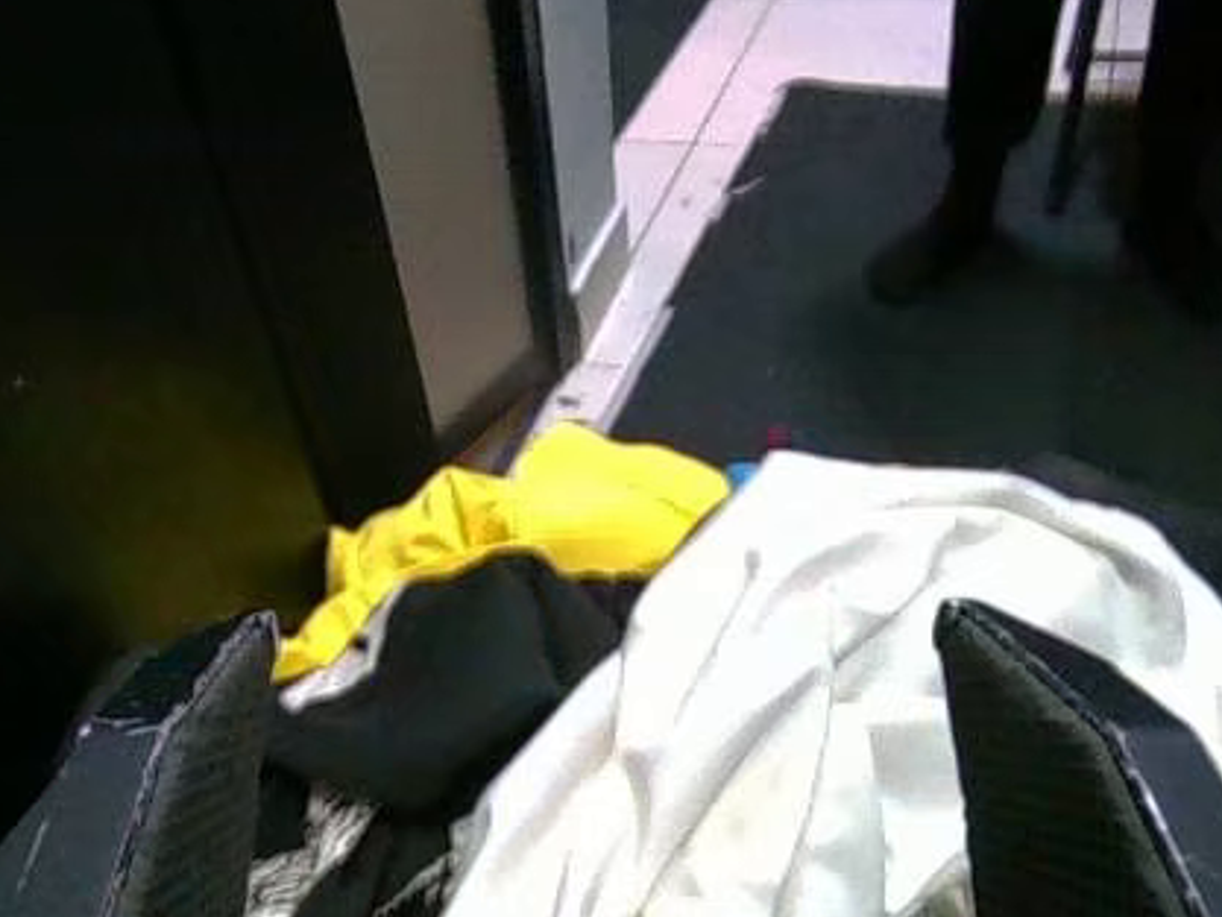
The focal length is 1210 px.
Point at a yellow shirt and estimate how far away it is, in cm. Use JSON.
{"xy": [593, 505], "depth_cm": 41.0}
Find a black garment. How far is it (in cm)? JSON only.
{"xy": [1018, 24], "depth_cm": 121.0}
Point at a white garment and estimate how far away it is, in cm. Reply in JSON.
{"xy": [693, 856], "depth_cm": 26.7}
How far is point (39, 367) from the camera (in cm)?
32.5
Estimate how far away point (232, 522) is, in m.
0.425
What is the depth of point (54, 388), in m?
0.332
